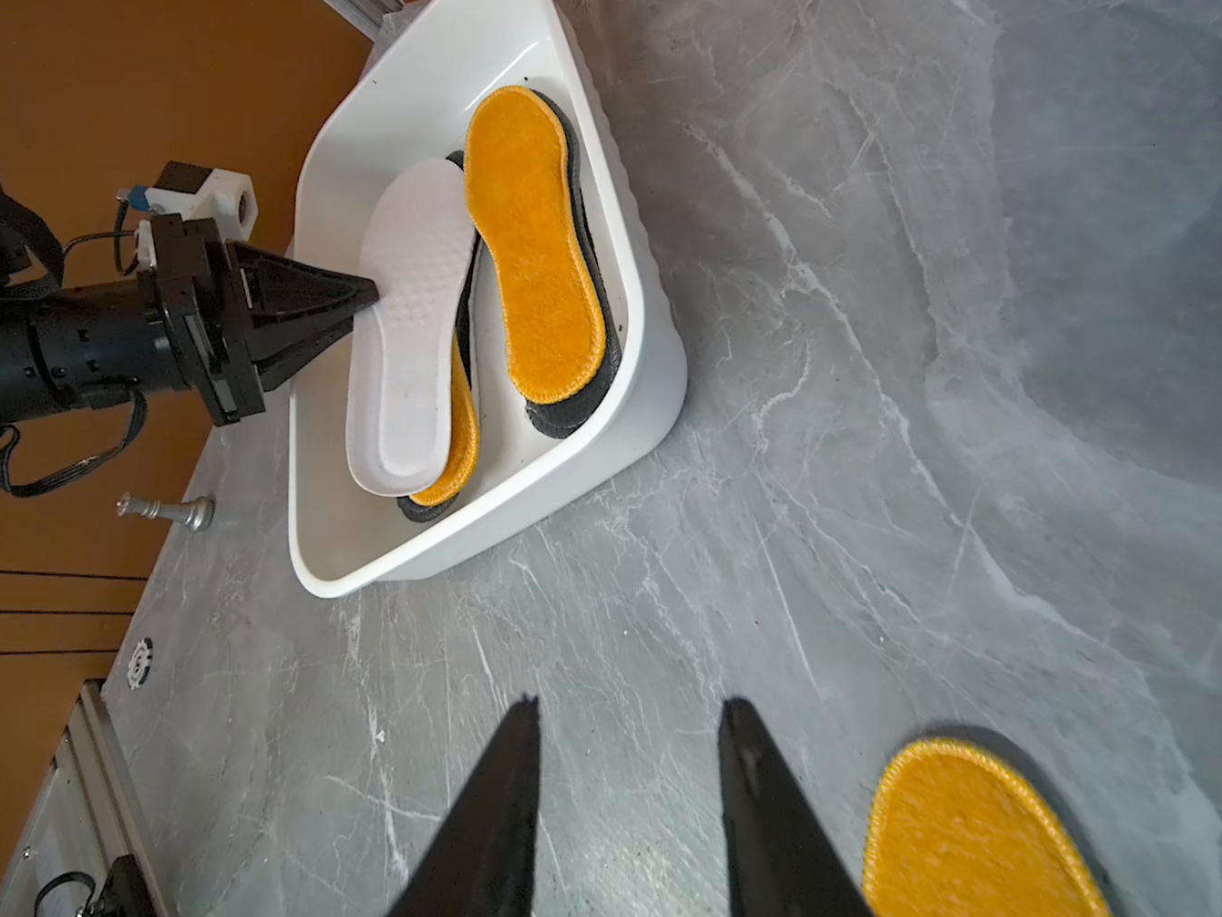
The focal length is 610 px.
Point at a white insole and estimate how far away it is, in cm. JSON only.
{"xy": [416, 303], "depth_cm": 39.2}
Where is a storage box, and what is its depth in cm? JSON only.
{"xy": [453, 20], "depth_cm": 43.7}
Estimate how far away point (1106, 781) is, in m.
0.187
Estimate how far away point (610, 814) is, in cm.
27.1
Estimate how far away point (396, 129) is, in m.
0.486
